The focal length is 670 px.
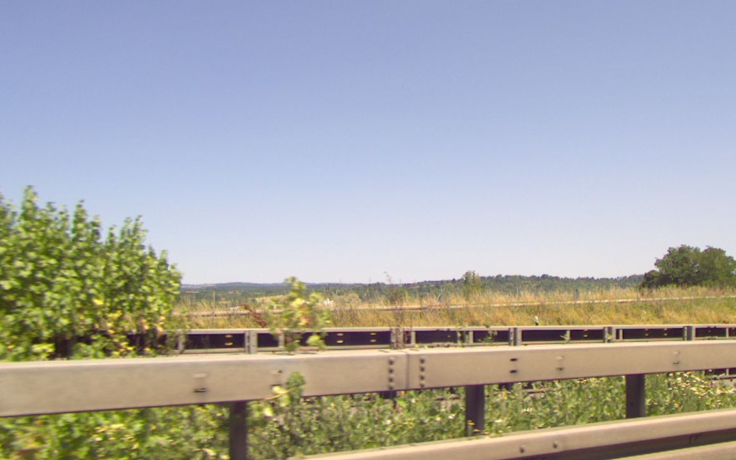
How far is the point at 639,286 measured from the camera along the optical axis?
41.1 m

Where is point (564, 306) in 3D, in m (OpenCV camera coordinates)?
(10.41, 3.92, 35.12)

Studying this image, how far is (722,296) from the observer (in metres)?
42.7

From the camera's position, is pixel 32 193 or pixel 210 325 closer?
pixel 32 193

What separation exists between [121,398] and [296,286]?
84 centimetres

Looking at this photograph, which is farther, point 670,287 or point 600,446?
point 670,287

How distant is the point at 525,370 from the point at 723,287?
154ft

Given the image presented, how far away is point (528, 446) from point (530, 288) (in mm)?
32500

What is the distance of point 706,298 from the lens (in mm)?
41549

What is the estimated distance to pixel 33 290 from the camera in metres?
4.49

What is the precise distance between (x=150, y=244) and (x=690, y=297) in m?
42.3

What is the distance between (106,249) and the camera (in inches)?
186

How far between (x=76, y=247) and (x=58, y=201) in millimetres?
358

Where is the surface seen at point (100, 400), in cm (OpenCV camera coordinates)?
(-102, 63, 257)

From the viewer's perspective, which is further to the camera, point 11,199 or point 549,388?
point 549,388

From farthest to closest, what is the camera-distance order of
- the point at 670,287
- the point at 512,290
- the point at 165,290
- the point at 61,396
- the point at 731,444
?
1. the point at 670,287
2. the point at 512,290
3. the point at 165,290
4. the point at 731,444
5. the point at 61,396

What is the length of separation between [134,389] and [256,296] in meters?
0.62

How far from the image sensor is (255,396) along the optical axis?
9.83 ft

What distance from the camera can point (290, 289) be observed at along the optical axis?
3.00m

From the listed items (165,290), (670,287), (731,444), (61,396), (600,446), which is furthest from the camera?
(670,287)

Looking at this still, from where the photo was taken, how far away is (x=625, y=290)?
132 ft

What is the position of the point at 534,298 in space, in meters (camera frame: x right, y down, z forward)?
(8.75, 3.46, 34.73)

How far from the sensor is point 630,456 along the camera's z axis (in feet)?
11.9
